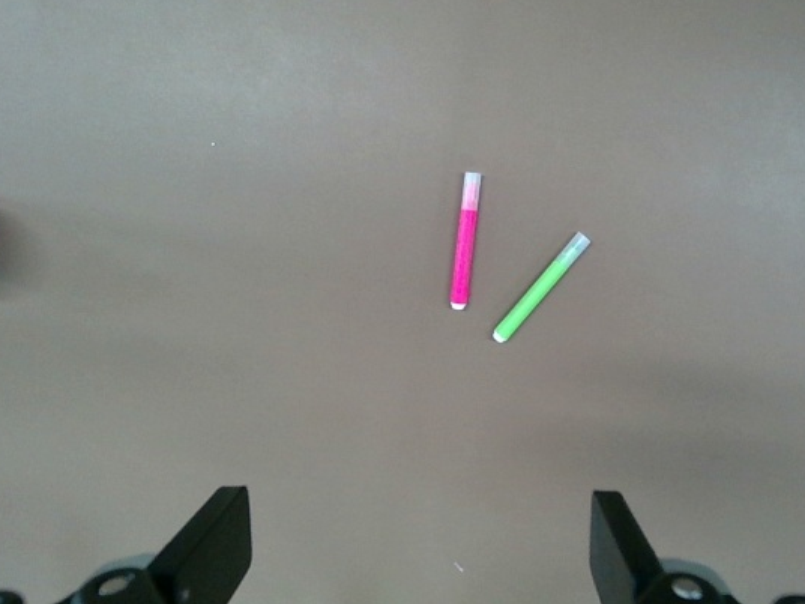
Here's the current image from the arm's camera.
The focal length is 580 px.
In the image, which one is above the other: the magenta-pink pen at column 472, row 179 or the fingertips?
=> The magenta-pink pen at column 472, row 179 appears above the fingertips in the image.
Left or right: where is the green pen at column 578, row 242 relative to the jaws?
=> I'd say right.
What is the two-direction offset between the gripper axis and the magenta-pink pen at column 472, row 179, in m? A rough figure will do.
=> You'd move 0.02m right and 0.12m up.
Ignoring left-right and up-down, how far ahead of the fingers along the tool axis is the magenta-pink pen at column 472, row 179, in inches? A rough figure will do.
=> 16in more.
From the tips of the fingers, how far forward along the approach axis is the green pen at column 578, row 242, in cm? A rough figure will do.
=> Approx. 40cm.
